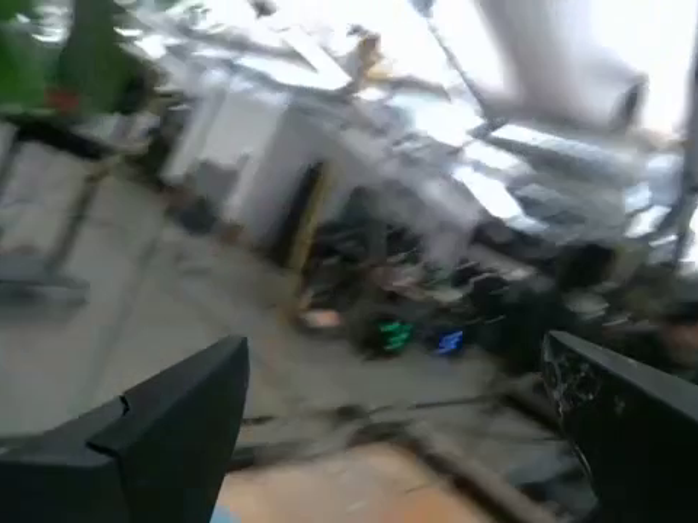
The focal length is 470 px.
distant one of the surface at (x=172, y=493), the surface at (x=101, y=111) ... The surface at (x=101, y=111)
the surface at (x=410, y=74) camera range ... 4.2 m
the surface at (x=109, y=233) compared to the surface at (x=695, y=284), nearer ... The surface at (x=695, y=284)
the surface at (x=410, y=74)–the surface at (x=172, y=493) distance ... 4.5 m
